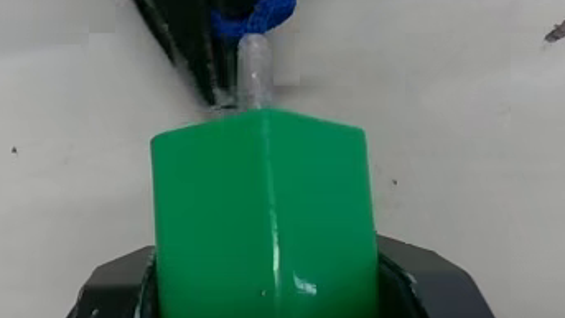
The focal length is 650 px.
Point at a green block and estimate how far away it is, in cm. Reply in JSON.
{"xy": [262, 191], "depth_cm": 7.6}
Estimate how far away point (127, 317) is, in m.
0.07
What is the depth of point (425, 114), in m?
0.11
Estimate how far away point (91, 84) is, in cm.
11.1
